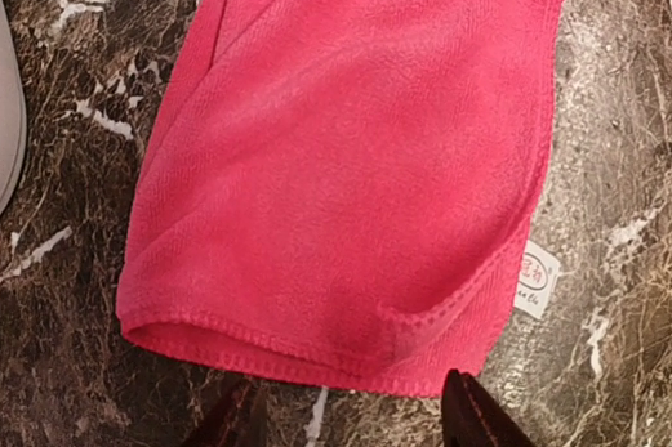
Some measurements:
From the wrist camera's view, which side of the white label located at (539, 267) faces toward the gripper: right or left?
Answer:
left
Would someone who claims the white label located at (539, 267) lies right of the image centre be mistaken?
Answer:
no
